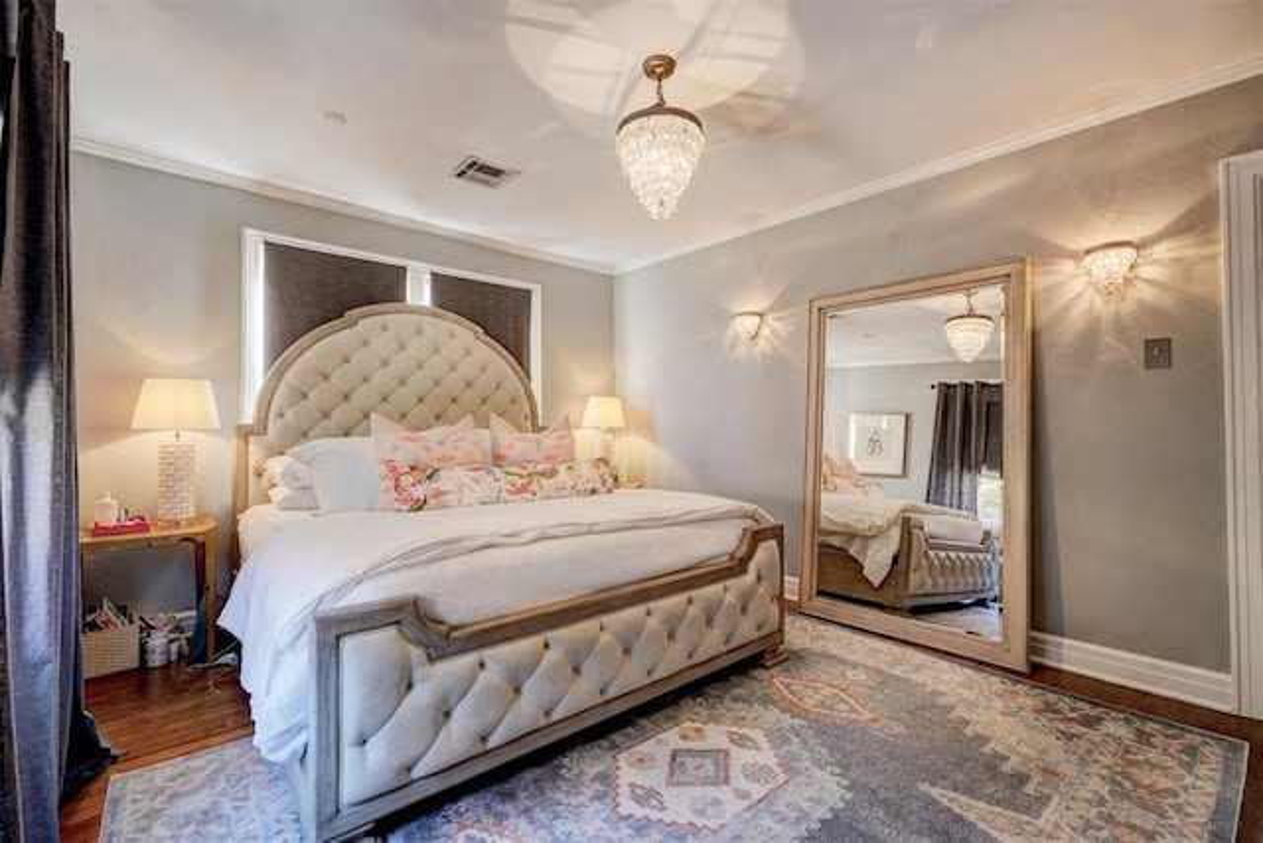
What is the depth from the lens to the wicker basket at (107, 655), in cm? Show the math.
Edges: (82, 651), (141, 651)
Actual span across the view ≈ 26.9 cm
Span in the image = 141 - 82 = 59 px
Focal length ≈ 580 px
Depth = focal length * actual span / span in the image = 580 * 26.9 / 59 = 264.4 cm
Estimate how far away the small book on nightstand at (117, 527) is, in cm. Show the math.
Edges: (89, 531), (150, 524)
Actual span across the view ≈ 28.3 cm
Span in the image = sqrt((150 - 89)^2 + (531 - 524)^2) = 61 px
Depth = focal length * actual span / span in the image = 580 * 28.3 / 61 = 269.1 cm
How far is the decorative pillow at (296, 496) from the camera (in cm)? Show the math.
Edges: (268, 498), (316, 498)
Actual span across the view ≈ 23.4 cm
Span in the image = 316 - 268 = 48 px
Depth = focal length * actual span / span in the image = 580 * 23.4 / 48 = 282.8 cm
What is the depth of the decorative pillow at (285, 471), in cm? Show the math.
Edges: (260, 475), (310, 475)
Actual span across the view ≈ 26.1 cm
Span in the image = 310 - 260 = 50 px
Depth = focal length * actual span / span in the image = 580 * 26.1 / 50 = 302.8 cm
